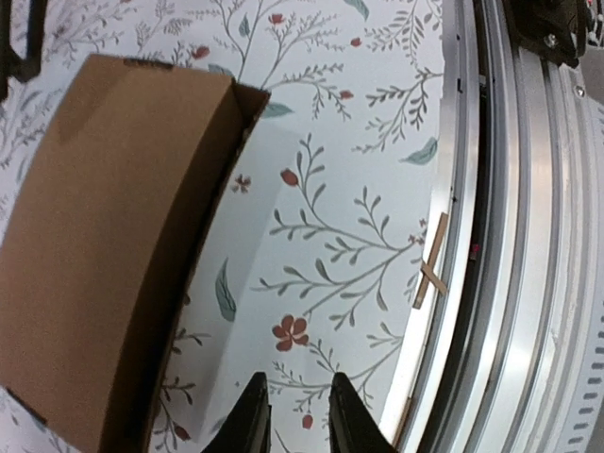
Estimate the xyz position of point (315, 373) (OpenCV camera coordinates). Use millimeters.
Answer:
(8, 76, 149)

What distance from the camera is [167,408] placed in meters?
0.146

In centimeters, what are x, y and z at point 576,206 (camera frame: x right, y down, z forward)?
(18.5, -1.0, 16.0)

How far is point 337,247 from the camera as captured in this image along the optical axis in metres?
0.161

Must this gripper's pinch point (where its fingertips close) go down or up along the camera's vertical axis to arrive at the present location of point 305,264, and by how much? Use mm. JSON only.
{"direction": "up", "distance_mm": 31}

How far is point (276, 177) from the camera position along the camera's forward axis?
0.168 m

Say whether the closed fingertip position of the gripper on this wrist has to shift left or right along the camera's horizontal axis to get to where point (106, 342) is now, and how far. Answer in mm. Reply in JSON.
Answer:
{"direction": "left", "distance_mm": 75}

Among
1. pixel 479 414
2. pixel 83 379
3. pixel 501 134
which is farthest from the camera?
pixel 501 134

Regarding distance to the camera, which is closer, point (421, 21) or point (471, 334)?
point (471, 334)

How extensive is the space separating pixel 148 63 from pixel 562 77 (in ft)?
0.945

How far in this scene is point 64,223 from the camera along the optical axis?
0.113 meters

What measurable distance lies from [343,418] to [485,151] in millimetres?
190

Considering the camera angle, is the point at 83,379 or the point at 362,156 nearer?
the point at 83,379

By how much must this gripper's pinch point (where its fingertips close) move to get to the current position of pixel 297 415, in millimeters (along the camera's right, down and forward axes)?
(-1, 47, 52)

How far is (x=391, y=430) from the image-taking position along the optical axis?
6.03 inches

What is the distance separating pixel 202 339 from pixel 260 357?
3.2 centimetres

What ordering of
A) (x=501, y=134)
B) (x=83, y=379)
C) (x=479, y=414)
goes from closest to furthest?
(x=83, y=379) < (x=479, y=414) < (x=501, y=134)

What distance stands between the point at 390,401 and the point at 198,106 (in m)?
0.178

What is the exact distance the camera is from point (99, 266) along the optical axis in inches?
4.30

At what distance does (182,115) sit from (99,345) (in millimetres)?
98

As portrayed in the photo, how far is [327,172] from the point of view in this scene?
0.169m

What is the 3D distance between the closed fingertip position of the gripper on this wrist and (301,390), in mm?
64

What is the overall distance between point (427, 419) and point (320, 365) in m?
0.081

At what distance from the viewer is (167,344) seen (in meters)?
0.144

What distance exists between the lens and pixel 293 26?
18.8 centimetres

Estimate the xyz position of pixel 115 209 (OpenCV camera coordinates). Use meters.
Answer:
(-0.073, -0.005, 0.113)

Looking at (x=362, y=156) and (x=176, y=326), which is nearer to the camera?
(x=176, y=326)
